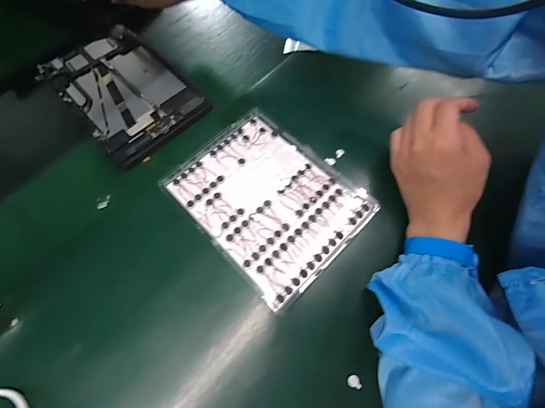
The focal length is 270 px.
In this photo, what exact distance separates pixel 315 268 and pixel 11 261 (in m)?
0.343

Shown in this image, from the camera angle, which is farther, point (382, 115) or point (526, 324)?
point (382, 115)

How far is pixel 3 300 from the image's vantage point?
285 millimetres

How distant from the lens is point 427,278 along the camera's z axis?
228mm

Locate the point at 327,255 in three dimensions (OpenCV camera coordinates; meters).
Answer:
(0.060, 0.056, 0.292)

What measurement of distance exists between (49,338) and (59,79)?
359 millimetres

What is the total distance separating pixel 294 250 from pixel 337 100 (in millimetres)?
252

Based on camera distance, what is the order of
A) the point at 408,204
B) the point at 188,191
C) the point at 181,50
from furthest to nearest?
the point at 181,50 > the point at 188,191 > the point at 408,204

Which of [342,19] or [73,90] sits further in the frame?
[73,90]

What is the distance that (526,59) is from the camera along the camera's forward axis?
0.255 meters

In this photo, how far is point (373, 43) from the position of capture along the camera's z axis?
31.6 cm

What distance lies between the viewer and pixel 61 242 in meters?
0.313

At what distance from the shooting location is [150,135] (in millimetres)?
358

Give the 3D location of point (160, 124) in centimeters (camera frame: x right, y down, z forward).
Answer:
(-15.3, -10.8, 36.3)

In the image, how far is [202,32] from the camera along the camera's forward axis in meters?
0.456

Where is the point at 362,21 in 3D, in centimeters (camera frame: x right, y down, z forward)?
(10.2, -20.7, 30.2)

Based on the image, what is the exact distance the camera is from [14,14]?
435 mm

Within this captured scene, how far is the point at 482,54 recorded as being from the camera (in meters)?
0.238

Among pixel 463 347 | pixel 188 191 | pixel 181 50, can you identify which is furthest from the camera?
pixel 181 50

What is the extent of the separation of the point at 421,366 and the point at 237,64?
0.456 m

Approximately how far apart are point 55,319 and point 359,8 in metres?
0.470

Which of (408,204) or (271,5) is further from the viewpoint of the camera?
(271,5)
